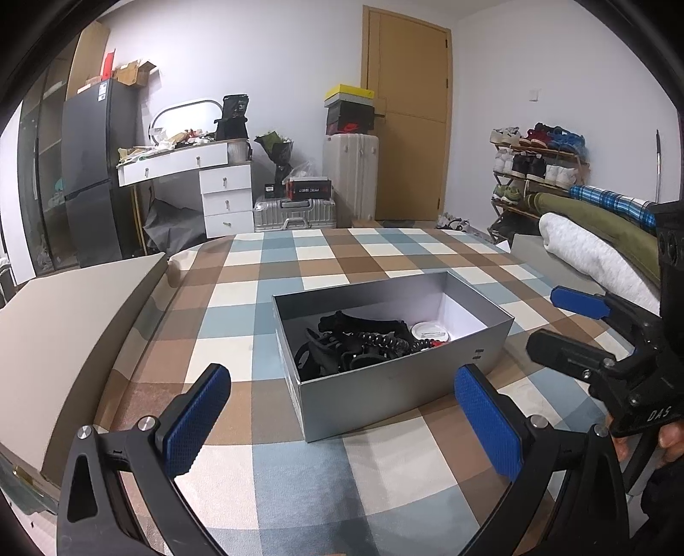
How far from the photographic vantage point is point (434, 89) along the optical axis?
1.791 m

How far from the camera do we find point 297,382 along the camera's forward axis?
13.1cm

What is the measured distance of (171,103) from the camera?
1.320 metres

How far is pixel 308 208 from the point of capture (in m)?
1.430

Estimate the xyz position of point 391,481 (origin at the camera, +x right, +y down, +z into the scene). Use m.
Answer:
(0.032, 0.121, 0.136)

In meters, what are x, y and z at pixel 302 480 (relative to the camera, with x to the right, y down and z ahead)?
(-0.025, 0.118, 0.135)

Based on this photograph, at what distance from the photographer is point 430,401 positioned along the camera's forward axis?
0.193 m

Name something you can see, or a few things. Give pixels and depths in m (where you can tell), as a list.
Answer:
- open box (393, 342): 0.204 m
- round container (430, 332): 0.273 m
- flat board (77, 317)
- checked cloth (299, 471): 0.141 m
- shoe rack (535, 167): 1.090 m
- dresser (201, 180): 1.375 m

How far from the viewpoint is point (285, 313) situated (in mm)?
216

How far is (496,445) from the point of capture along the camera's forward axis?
0.061 m

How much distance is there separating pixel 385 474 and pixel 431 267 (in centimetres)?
35.8

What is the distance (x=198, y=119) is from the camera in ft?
4.698

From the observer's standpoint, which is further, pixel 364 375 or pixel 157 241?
pixel 157 241

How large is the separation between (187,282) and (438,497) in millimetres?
405

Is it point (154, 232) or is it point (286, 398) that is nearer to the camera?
point (286, 398)

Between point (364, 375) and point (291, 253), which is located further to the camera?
point (291, 253)

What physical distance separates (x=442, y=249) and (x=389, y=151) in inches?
74.64

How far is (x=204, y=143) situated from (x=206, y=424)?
1745 mm
